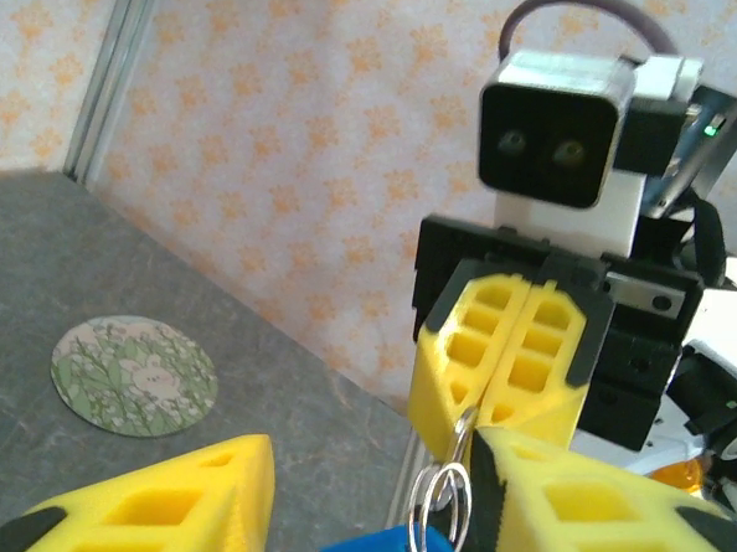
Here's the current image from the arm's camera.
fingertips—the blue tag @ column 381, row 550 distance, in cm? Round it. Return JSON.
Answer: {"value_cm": 2}
